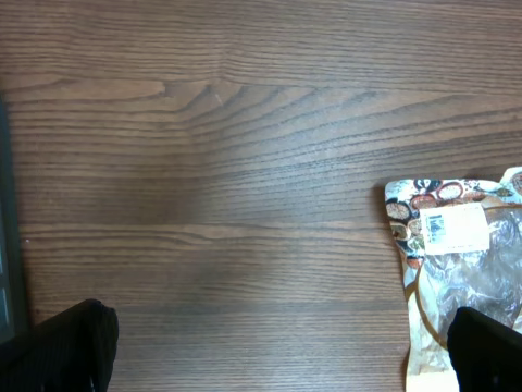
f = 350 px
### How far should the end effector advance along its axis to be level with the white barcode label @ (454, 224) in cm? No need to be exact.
18

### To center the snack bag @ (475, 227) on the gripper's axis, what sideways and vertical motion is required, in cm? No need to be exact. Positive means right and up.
[+16, -8]

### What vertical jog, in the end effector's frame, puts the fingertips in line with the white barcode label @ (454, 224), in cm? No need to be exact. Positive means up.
-7

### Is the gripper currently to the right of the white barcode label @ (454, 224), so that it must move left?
No

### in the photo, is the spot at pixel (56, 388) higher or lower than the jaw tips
Lower

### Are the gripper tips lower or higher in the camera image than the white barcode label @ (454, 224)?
Lower

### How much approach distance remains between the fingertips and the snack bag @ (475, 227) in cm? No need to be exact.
18

